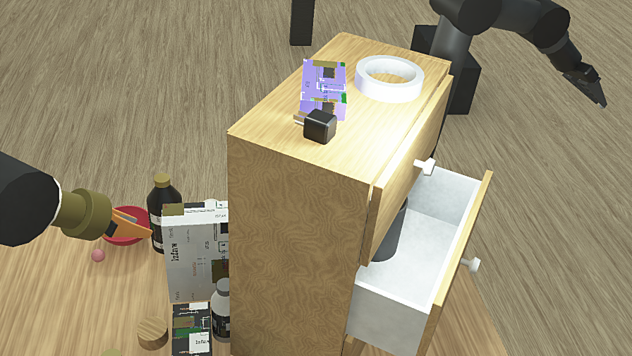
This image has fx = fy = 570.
Question: what depth is the plug located at (317, 125) at
Answer: around 0.69 m

Question: So which is further, the ball located at (98, 255) or the surface at (582, 220)?
Answer: the surface at (582, 220)

Question: Which is more close to camera, the surface at (556, 277) or the cylinder located at (152, 333)?
Answer: the cylinder located at (152, 333)

Question: What is the depth value of the surface at (341, 173)?
Answer: around 0.67 m

Question: Estimate the depth separation of the surface at (123, 178) relative to the surface at (148, 200).
Answer: around 1.35 m

